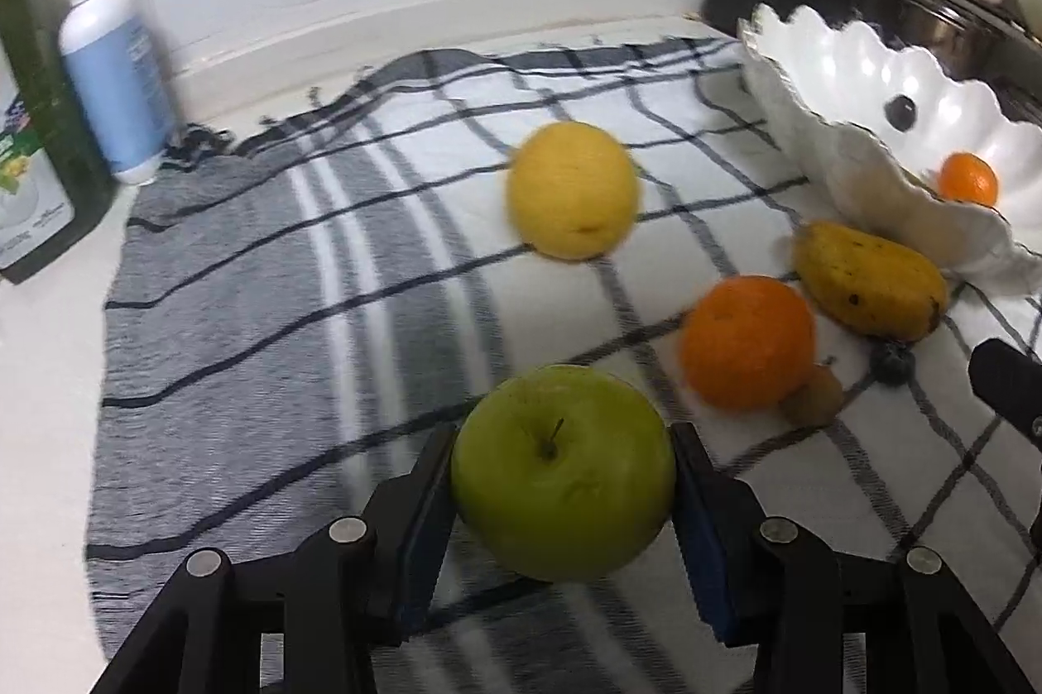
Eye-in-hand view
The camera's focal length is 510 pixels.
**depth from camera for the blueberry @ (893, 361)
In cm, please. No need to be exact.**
About 17 cm

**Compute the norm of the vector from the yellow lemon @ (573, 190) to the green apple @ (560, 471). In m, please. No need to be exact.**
About 0.12 m

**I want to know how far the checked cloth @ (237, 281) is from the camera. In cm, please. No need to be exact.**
About 20 cm

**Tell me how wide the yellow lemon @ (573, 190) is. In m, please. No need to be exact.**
About 0.05 m

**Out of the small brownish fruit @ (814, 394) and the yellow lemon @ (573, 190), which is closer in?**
The small brownish fruit

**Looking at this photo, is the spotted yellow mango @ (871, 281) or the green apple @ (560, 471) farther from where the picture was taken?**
The spotted yellow mango

